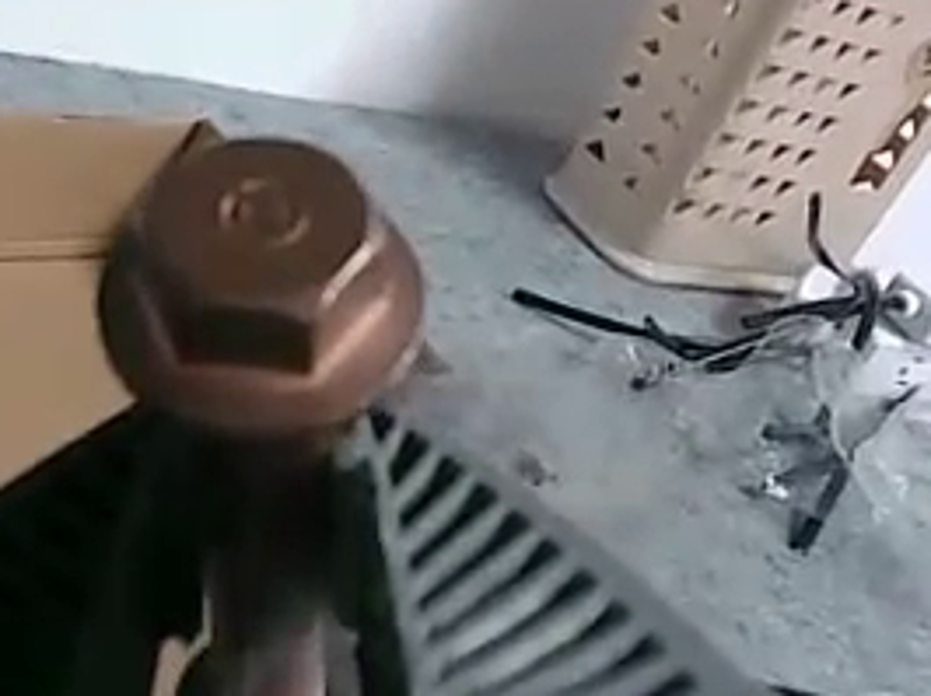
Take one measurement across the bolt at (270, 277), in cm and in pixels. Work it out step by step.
True size ~ 2.2 cm
Opposite edges: (215, 432), (316, 149)
Apparent size = sqrt((316 - 215)**2 + (432 - 149)**2) = 300 px
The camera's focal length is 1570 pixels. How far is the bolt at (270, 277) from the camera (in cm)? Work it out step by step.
Distance = focal length * true size / apparent size = 1570 * 2.2 / 300 = 11.5 cm
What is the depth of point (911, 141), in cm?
64.5
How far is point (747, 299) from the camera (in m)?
0.628
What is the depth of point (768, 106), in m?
0.590
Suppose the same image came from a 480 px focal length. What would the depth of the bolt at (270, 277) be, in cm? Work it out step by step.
Distance = focal length * true size / apparent size = 480 * 2.2 / 300 = 3.5 cm
